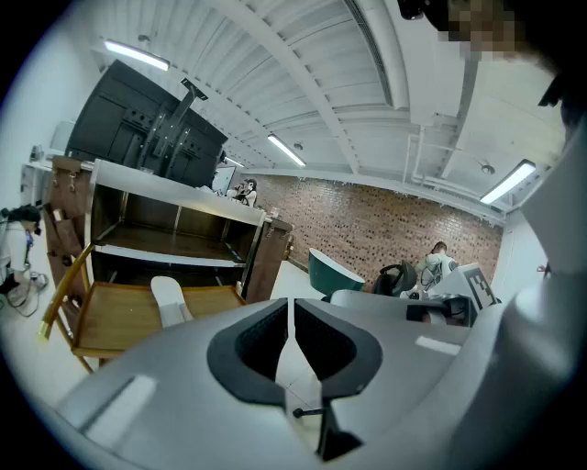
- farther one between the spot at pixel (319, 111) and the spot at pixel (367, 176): The spot at pixel (367, 176).
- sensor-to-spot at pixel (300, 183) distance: 4.1 m.
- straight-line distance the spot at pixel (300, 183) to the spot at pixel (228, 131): 2.6 m.
